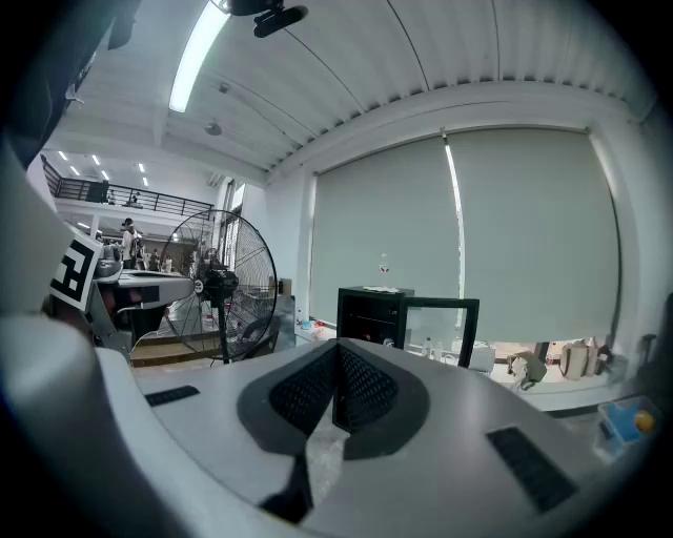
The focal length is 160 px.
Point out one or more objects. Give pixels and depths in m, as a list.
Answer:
- fridge [373, 314]: 0.896 m

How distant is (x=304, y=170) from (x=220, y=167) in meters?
1.496

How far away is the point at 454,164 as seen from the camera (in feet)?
3.683

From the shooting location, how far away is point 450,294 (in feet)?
3.797

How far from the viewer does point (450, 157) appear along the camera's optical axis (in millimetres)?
1139

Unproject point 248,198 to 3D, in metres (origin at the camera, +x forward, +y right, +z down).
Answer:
(3.340, -2.186, -1.612)

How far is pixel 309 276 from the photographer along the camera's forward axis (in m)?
2.164

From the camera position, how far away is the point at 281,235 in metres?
2.309

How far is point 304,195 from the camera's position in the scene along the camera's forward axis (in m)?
2.121

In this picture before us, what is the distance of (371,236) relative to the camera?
1.636 m

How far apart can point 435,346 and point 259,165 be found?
3.518 meters

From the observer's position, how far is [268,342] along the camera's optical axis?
114.0 cm

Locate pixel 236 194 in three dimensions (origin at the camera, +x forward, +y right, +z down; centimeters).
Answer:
(511.4, -393.8, -267.1)

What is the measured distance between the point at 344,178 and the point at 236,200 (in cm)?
512.6

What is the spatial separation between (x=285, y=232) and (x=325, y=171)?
1085 mm

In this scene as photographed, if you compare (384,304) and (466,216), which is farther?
(466,216)

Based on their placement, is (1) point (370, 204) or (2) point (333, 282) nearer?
(1) point (370, 204)

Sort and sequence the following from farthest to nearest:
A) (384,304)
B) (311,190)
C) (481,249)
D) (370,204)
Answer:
(311,190), (370,204), (481,249), (384,304)
